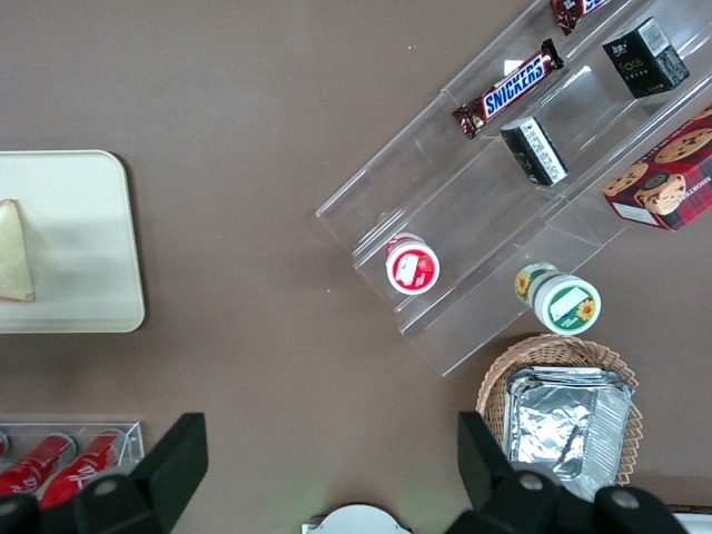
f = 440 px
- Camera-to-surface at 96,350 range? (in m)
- 0.650 m
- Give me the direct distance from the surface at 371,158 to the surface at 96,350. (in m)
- 0.486 m
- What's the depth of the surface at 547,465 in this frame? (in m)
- 0.619 m
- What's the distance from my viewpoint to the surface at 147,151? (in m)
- 0.573 m
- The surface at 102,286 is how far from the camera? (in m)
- 0.620 m
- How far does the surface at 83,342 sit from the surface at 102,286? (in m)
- 0.096 m
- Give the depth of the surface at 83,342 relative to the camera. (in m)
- 0.646 m
